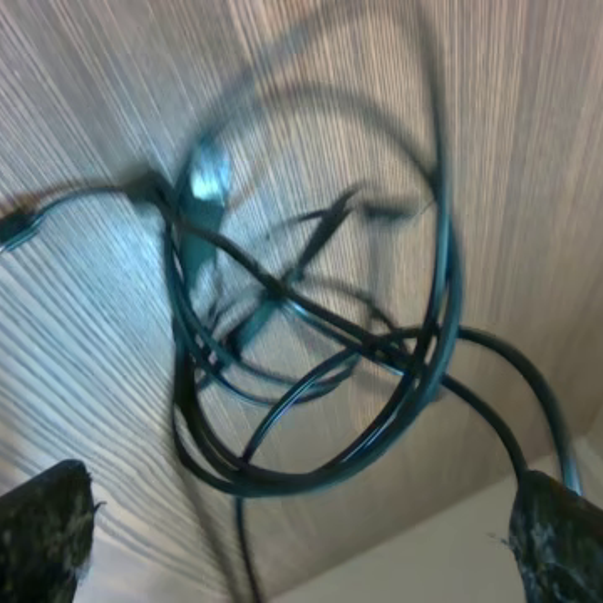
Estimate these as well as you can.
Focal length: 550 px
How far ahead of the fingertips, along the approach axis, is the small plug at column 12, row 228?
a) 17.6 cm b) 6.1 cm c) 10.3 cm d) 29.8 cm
a) 17.6 cm
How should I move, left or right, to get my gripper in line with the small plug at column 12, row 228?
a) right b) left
b) left
